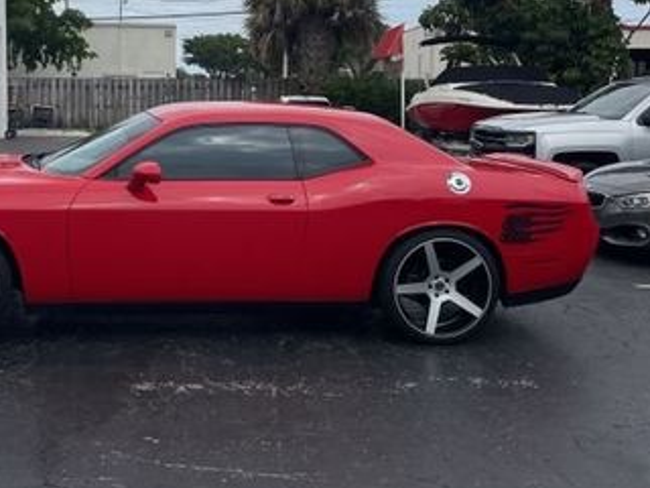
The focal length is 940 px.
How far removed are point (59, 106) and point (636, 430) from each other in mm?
25082

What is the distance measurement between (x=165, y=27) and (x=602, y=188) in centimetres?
5939

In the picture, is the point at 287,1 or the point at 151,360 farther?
the point at 287,1

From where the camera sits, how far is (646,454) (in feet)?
13.9

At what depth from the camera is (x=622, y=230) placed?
847cm

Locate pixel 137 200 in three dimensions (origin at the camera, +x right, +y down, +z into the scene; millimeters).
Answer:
(-1039, -239, 5145)

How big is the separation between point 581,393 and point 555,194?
1304mm

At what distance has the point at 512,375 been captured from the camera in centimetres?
524

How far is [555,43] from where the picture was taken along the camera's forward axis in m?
18.8

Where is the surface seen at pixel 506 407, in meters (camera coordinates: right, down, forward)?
(0.85, 0.77, 4.71)

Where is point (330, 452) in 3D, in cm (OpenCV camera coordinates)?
(1, 86, 402)

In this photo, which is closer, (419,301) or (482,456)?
(482,456)

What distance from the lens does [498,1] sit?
1985 cm

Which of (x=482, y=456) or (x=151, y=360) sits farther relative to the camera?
(x=151, y=360)

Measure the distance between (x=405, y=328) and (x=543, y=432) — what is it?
130 centimetres

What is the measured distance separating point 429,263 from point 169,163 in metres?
1.62

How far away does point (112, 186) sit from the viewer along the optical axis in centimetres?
518

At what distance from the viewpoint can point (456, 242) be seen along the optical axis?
561cm

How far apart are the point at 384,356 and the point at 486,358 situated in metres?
0.58

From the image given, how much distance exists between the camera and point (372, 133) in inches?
226

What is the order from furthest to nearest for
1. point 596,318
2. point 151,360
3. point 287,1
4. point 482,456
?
point 287,1, point 596,318, point 151,360, point 482,456

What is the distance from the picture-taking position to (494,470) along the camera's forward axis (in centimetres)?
395

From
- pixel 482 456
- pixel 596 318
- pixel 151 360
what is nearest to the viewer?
pixel 482 456
